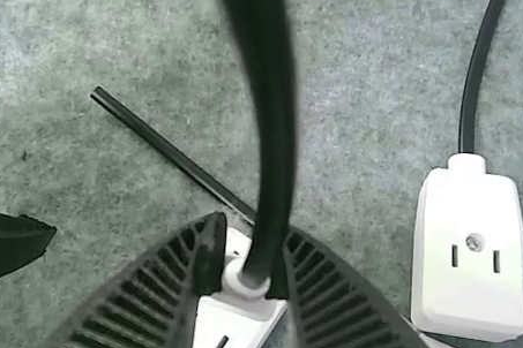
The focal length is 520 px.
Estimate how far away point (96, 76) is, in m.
0.209
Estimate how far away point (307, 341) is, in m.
0.091
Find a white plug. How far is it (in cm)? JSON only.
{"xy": [470, 282], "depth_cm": 15.1}
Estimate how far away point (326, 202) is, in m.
0.185
